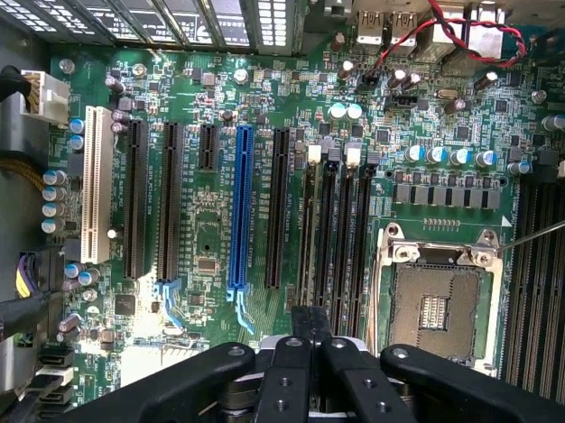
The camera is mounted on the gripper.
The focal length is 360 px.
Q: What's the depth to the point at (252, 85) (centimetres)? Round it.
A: 20 centimetres
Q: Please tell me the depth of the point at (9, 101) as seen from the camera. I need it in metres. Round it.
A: 0.18 metres
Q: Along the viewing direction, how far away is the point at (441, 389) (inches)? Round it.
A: 4 inches
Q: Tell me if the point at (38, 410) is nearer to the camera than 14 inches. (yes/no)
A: Yes
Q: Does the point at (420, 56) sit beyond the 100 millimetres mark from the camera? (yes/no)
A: Yes
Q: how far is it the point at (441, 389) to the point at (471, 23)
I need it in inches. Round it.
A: 6 inches
